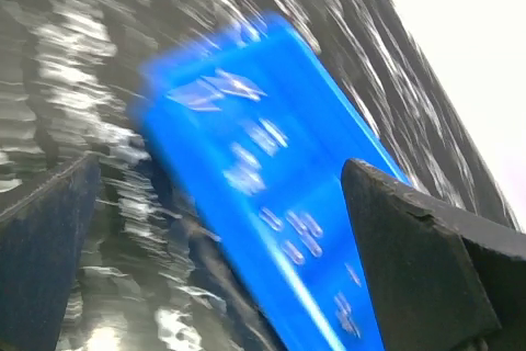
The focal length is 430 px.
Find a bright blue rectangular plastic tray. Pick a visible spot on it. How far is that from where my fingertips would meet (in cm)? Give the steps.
Where the fingertips would meet: at (219, 171), depth ≈ 14.9 cm
Bright blue rectangular plastic tray: at (253, 127), depth ≈ 52.8 cm
Forward = object depth - fingertip depth = 52.8 - 14.9 = 37.9 cm
Right of the fingertips ≈ 3.7 cm
Down from the fingertips ≈ -0.5 cm
Total distance = √(forward² + right² + down²) = √(37.9² + 3.7² + (-0.5)²) = 38.1 cm
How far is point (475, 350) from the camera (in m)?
0.074
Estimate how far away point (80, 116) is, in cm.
44.6
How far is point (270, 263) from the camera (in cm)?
38.8
